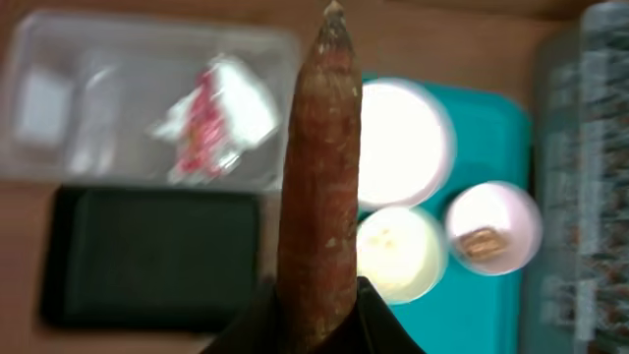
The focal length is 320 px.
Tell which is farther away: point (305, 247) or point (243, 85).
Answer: point (243, 85)
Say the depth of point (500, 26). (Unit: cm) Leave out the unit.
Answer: 51.1
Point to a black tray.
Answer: (147, 257)
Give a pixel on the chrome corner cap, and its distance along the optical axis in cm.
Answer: no chrome corner cap in view
